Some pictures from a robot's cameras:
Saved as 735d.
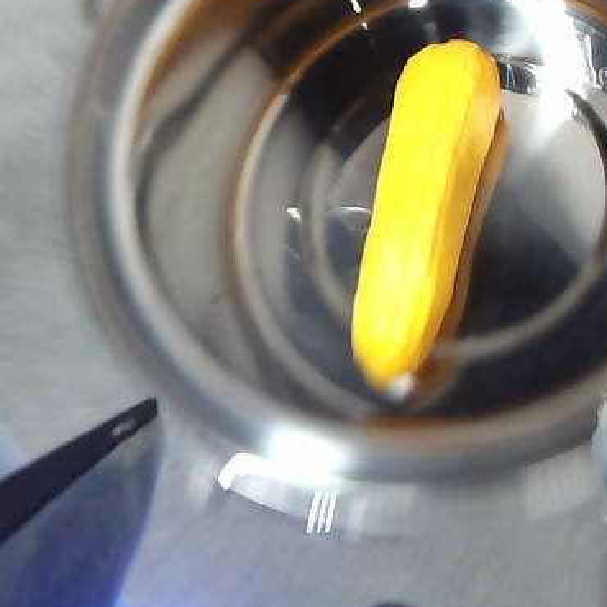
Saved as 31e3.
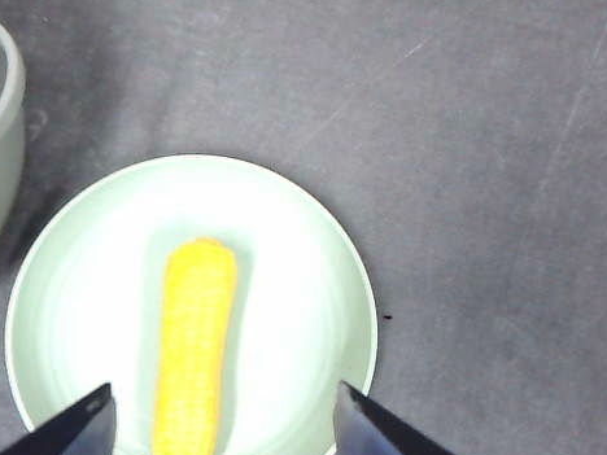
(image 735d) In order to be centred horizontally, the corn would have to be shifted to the left.
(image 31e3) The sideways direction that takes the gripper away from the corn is right.
